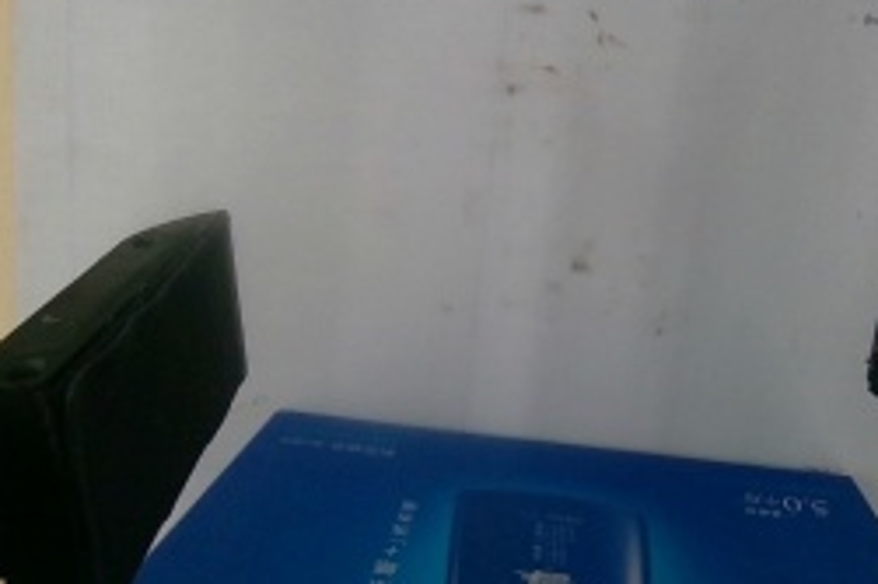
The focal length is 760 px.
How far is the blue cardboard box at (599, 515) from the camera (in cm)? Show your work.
Physical size ~ 24.7 cm
Opposite edges: (187, 515), (872, 515)
Size in pixels = 872 - 187 = 685 px
Depth = focal length * physical size / size in pixels = 760 * 24.7 / 685 = 27.4 cm
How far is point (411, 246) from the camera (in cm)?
31.3
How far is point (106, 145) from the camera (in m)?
0.319
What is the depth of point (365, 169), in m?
0.309
